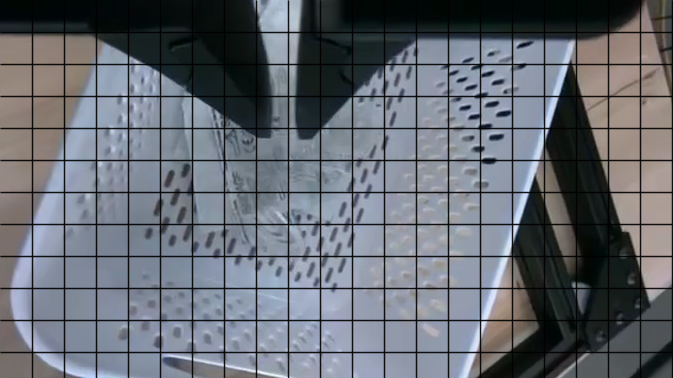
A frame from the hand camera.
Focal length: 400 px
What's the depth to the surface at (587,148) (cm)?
Approximately 26.1 centimetres
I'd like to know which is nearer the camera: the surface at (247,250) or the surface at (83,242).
The surface at (83,242)
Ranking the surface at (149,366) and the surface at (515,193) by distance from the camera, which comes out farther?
The surface at (515,193)
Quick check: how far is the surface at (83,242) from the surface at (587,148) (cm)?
Approximately 28.6 centimetres
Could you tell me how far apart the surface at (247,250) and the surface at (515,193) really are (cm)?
Approximately 12.7 centimetres
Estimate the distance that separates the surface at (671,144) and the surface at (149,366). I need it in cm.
Approximately 39.2 centimetres
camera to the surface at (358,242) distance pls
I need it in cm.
Approximately 22.0 centimetres
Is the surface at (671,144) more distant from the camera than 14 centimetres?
Yes
